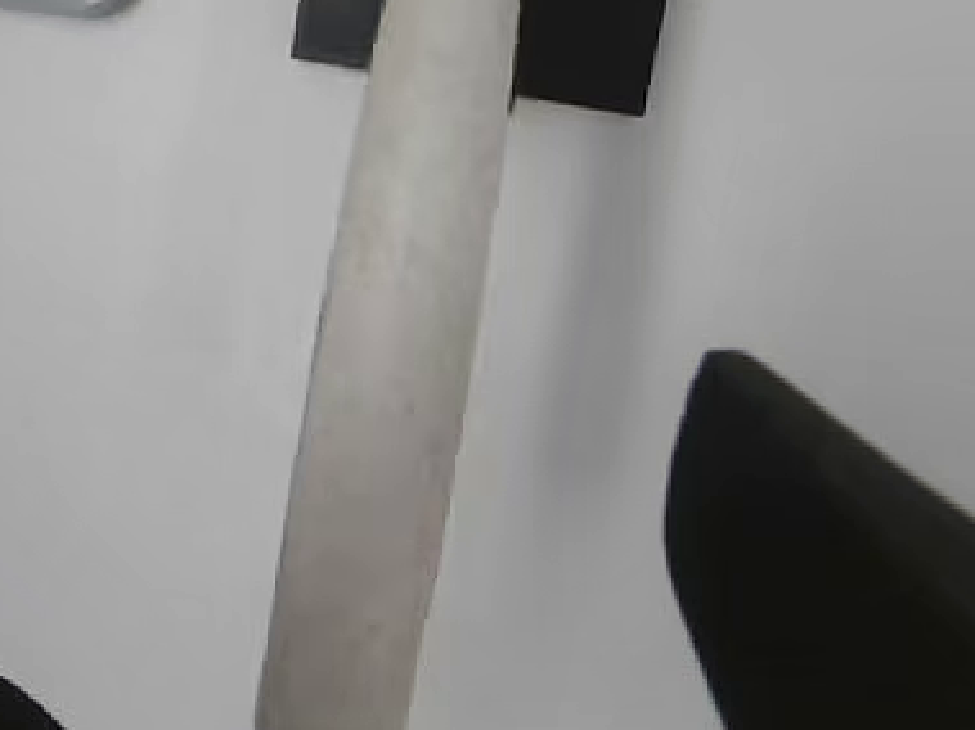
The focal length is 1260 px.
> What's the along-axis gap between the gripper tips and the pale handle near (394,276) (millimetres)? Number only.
28
